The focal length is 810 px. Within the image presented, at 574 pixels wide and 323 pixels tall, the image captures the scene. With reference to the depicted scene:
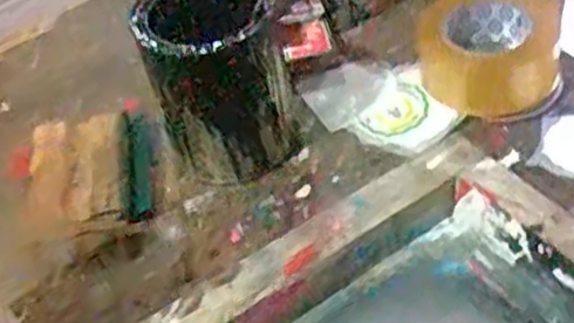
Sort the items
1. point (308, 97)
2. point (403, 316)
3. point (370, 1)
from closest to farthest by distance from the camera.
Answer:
point (403, 316), point (308, 97), point (370, 1)

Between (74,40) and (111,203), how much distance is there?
0.234m

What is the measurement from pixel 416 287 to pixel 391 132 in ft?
0.560

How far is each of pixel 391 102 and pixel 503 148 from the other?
108 millimetres

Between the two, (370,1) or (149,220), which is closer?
(149,220)

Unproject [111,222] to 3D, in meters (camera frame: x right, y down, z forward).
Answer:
(-0.139, 0.049, 0.658)

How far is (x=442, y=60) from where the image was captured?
71.1cm

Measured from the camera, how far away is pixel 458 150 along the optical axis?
606 mm

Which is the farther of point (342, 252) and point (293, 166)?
point (293, 166)

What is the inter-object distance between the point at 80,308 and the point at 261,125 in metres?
0.198

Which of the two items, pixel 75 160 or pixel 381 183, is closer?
pixel 381 183

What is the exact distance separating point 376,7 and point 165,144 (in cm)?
27.5

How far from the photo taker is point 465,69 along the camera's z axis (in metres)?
0.695

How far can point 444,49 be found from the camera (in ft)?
2.326

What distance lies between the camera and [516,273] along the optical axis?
1.882 feet

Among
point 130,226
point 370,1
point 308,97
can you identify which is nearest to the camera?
point 130,226

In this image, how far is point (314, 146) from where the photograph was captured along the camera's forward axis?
0.693 meters

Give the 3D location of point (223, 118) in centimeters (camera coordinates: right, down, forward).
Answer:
(-5.1, -3.4, 65.1)

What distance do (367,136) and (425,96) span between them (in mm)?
66

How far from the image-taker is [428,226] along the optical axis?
0.609m

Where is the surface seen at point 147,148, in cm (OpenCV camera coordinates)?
(-11.4, -1.1, 67.2)

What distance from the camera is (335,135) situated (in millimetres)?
703

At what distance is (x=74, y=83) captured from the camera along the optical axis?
0.841 m
